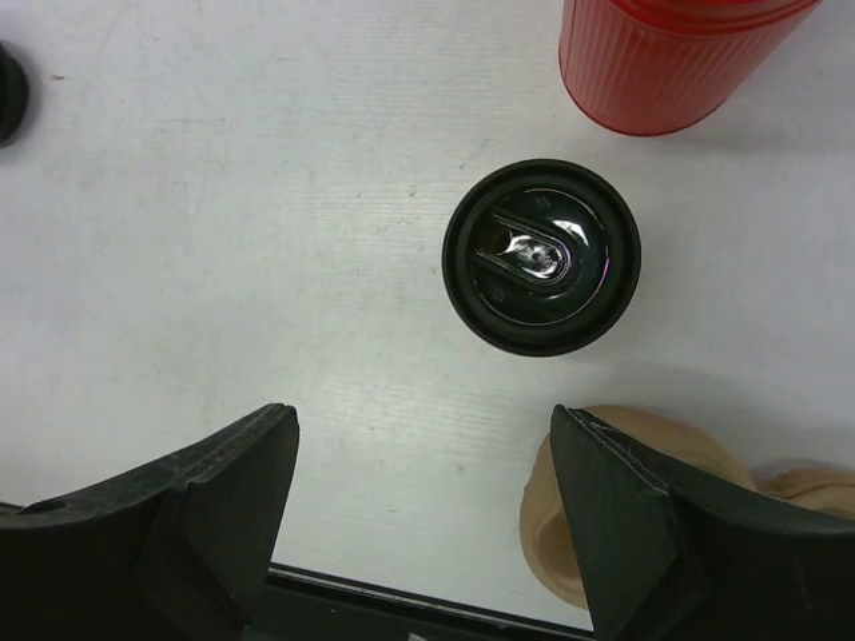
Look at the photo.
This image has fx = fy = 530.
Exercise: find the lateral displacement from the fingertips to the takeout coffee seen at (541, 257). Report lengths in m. 0.053m right
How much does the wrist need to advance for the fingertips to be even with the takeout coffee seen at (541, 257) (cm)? About 8.5cm
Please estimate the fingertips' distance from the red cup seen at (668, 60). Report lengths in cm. About 16.9cm
